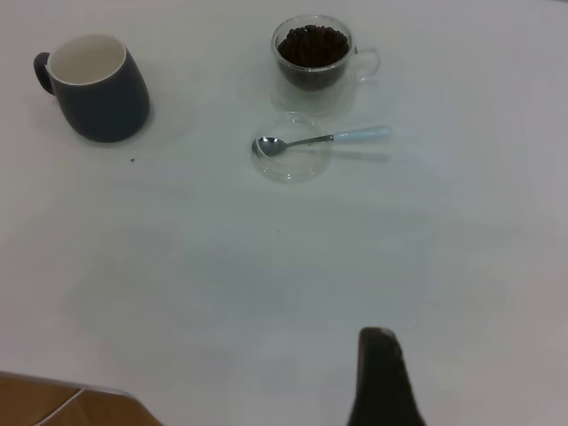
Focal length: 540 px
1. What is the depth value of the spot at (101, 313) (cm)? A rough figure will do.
50 cm
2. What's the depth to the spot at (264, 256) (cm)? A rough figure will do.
53 cm
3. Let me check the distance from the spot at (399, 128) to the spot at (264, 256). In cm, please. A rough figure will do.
22 cm
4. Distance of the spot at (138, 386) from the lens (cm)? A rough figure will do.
47 cm
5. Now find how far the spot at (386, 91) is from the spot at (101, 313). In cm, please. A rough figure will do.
40 cm
